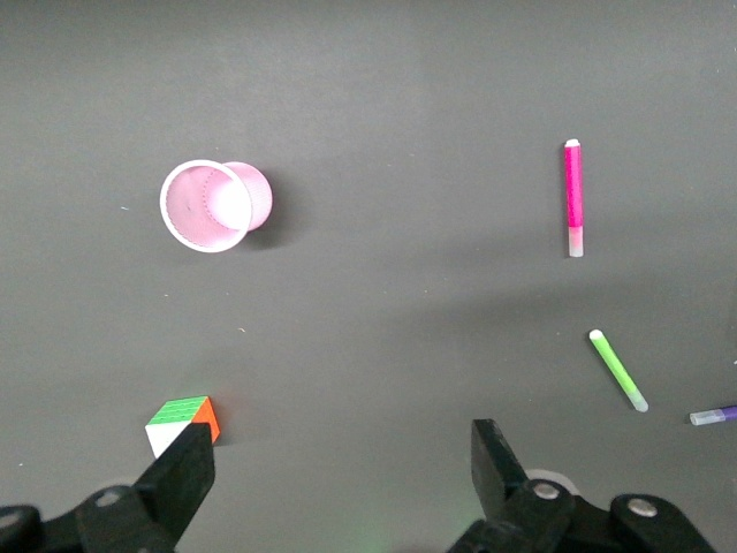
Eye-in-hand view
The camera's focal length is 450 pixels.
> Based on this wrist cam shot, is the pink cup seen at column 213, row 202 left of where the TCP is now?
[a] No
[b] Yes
[b] Yes
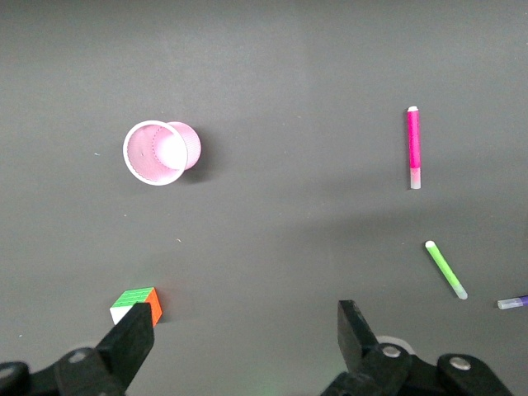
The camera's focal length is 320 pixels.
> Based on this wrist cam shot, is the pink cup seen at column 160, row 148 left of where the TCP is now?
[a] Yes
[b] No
[a] Yes
